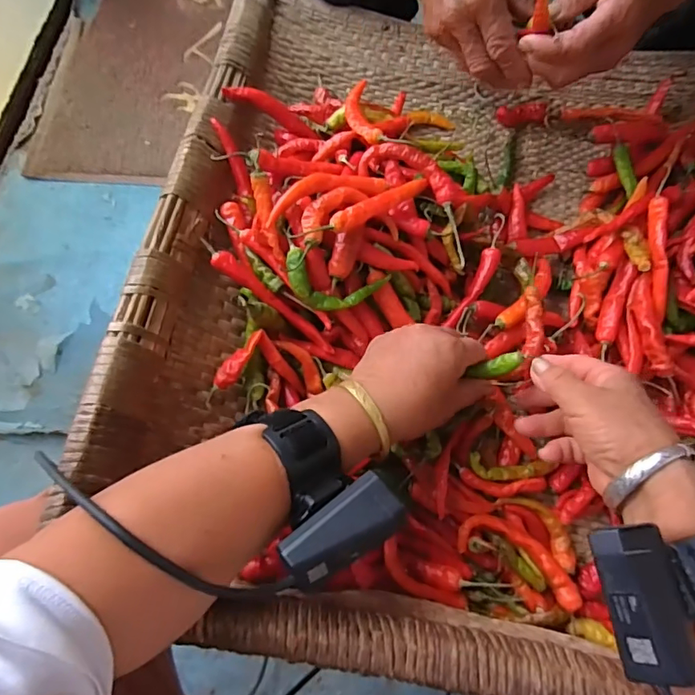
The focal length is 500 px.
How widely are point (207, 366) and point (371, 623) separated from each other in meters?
0.214

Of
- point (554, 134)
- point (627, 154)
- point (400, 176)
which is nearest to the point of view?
point (400, 176)

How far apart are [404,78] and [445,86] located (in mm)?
44

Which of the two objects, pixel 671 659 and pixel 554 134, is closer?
pixel 671 659

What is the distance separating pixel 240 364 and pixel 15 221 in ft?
2.390

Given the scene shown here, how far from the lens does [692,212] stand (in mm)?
431

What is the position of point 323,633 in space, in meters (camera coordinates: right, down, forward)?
(-0.013, 0.157, 0.274)

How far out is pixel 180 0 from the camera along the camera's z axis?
1.041 m

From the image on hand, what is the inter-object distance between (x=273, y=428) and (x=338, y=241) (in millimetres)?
163

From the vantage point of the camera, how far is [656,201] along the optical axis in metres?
0.407

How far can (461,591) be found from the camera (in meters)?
0.368

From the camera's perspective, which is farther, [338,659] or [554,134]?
[554,134]

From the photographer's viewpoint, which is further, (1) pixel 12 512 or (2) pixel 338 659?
(1) pixel 12 512

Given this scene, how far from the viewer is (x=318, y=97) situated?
49.4 centimetres

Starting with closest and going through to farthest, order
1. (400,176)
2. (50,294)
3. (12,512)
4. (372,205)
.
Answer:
(12,512), (372,205), (400,176), (50,294)

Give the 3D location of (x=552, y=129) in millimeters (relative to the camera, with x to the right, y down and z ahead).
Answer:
(210, -224, 512)

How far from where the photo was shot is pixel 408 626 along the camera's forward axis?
0.934ft

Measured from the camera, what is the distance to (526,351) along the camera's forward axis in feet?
1.256

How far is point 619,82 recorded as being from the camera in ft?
1.655

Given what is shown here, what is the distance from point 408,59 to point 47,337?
26.70 inches

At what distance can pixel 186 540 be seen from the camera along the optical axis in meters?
0.238

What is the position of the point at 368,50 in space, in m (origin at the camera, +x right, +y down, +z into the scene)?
(0.023, -0.318, 0.535)

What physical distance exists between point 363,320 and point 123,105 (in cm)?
82.2
